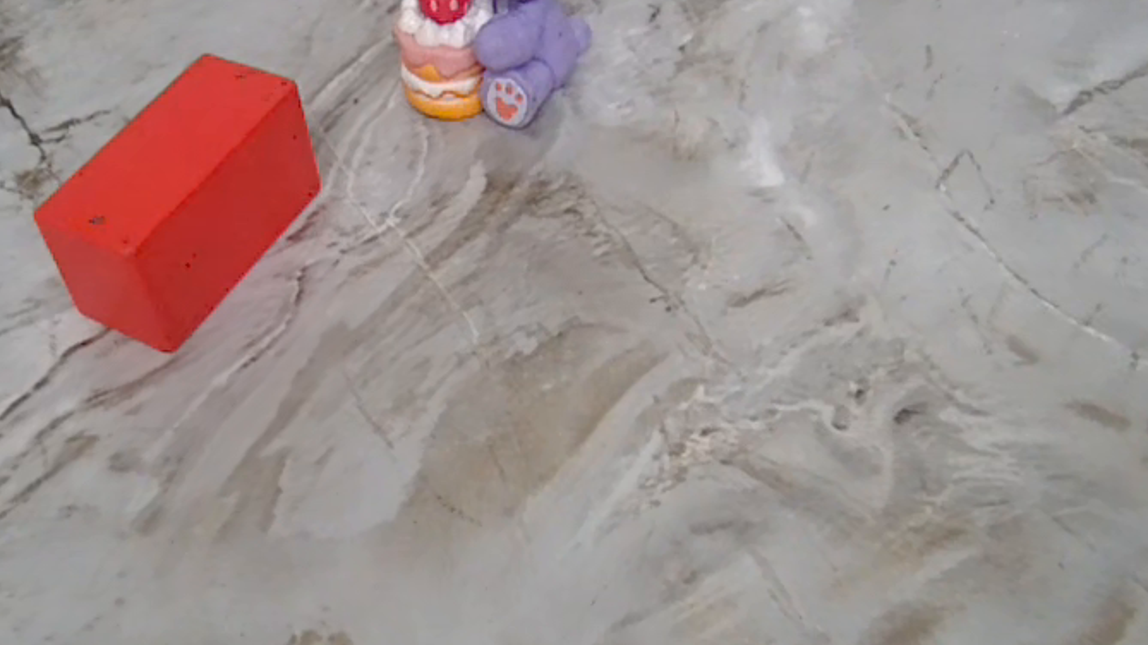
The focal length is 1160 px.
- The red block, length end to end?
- 6.4 cm
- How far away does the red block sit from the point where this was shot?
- 23.3 cm
